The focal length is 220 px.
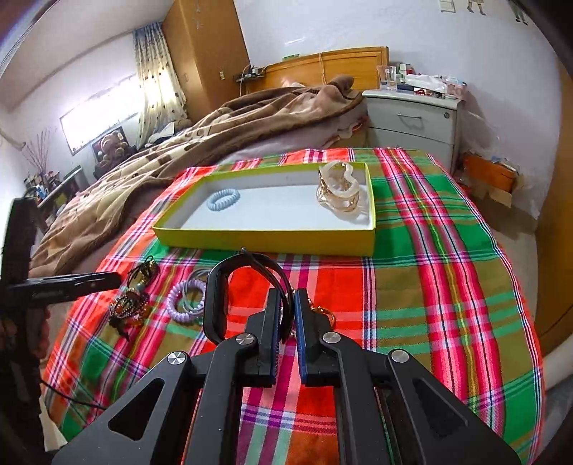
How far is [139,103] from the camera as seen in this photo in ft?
5.70

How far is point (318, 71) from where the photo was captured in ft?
3.83

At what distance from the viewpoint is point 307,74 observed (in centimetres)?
125.1

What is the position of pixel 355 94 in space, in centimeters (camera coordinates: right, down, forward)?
(32.3, -67.2, 81.6)

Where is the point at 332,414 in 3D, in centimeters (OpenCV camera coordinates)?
(3.1, 11.4, 10.8)

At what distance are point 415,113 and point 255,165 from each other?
0.68 meters

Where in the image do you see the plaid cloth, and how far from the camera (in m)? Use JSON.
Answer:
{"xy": [430, 250], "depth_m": 0.186}

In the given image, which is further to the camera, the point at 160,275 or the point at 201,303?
the point at 160,275

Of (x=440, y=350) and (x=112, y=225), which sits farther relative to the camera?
(x=112, y=225)

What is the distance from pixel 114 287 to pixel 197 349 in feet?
0.39

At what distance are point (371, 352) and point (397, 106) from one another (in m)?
0.91

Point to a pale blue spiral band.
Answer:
(223, 199)

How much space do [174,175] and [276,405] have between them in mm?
646

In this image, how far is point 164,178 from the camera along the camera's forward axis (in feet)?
1.81

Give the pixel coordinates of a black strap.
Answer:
(251, 275)

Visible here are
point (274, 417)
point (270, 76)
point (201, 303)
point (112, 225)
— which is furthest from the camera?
point (270, 76)

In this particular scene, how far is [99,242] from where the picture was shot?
452 mm

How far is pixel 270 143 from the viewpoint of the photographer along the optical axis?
64.8 cm

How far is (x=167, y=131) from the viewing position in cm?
199.4

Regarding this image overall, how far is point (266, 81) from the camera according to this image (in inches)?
61.83
